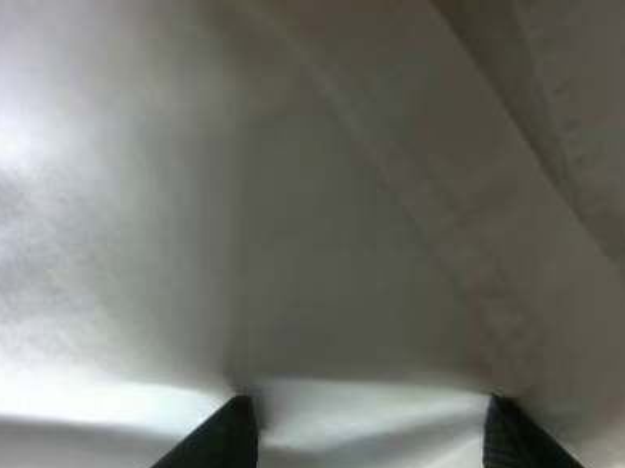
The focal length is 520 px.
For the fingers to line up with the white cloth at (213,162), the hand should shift 2.3 centimetres left.
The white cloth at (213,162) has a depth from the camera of 7.7 centimetres.
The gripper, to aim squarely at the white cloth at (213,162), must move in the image up.
